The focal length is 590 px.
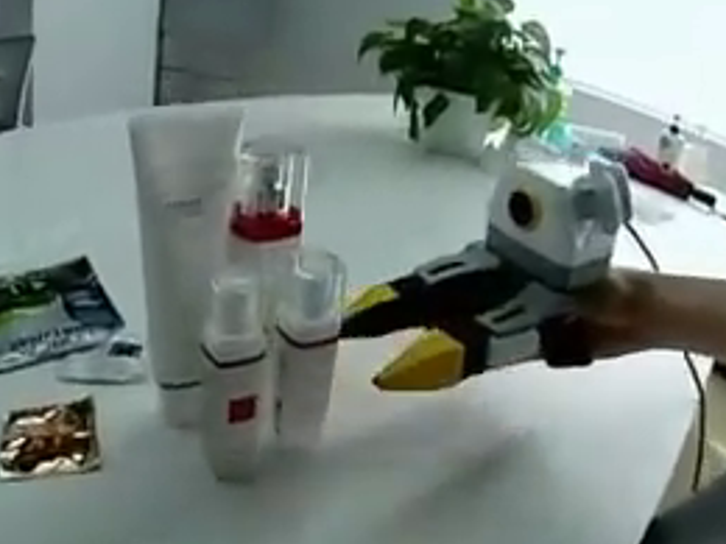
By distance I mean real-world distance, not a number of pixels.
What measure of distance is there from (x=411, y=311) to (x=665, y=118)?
2.23 metres

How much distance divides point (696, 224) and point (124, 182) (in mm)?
1085

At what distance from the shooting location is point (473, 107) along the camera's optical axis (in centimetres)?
105.8

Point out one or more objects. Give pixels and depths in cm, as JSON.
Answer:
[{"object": "potted plant", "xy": [467, 59], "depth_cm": 102.3}, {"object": "tall white tube", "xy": [185, 249], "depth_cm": 29.3}, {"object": "gold sachet", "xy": [51, 436], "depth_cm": 30.9}, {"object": "green sachet", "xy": [48, 299], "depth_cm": 44.2}]

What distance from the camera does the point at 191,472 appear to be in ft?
1.01

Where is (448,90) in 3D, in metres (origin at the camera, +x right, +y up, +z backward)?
(0.160, 0.340, -1.056)

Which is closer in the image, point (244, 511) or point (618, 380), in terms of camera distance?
point (244, 511)

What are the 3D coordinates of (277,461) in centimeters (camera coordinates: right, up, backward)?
(-4.9, -11.0, -32.8)

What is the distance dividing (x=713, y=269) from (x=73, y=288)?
3.001 feet

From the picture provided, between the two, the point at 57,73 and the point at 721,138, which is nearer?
the point at 721,138

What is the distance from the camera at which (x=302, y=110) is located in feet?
4.43

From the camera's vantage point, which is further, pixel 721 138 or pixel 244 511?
pixel 721 138

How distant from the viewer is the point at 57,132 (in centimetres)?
96.8

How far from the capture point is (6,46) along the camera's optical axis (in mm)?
1797

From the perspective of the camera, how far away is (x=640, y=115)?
2.17 m

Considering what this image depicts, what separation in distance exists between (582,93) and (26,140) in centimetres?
212.1

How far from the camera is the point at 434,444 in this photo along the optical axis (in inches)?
14.28

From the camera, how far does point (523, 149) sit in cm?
112.0
